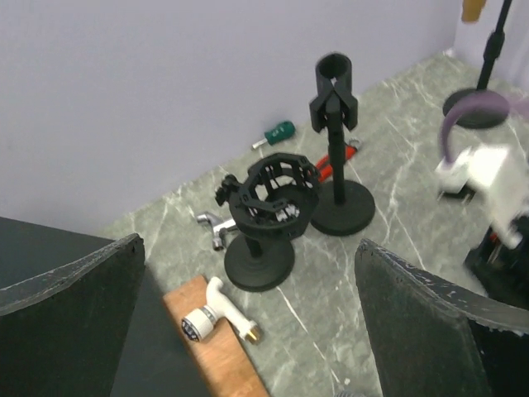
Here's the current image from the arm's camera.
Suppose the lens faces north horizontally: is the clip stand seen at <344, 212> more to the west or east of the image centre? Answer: east
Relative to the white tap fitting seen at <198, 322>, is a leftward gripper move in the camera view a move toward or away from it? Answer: toward
